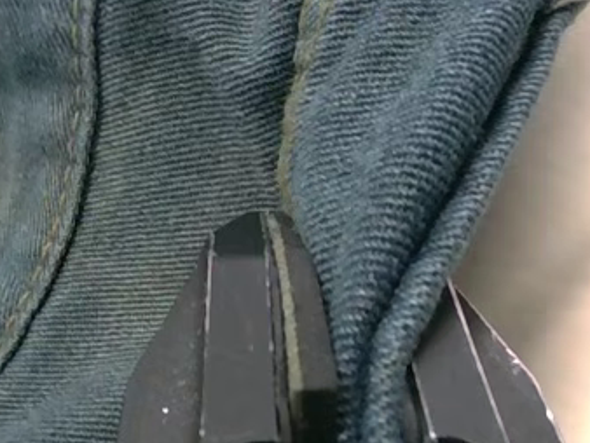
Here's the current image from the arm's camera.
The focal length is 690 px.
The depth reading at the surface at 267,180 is 0.101 m.
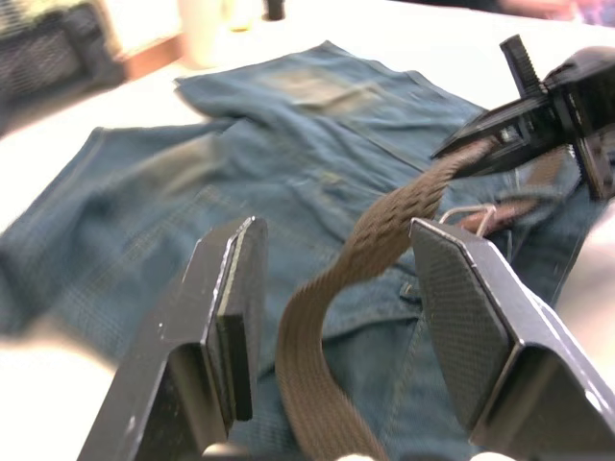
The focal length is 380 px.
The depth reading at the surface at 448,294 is 0.077 m.
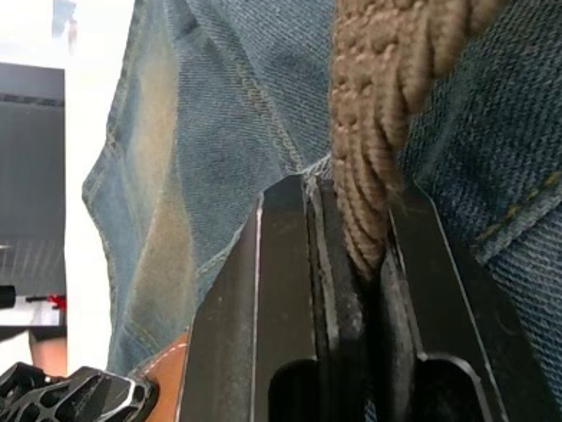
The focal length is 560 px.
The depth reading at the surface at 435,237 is 0.070 m.
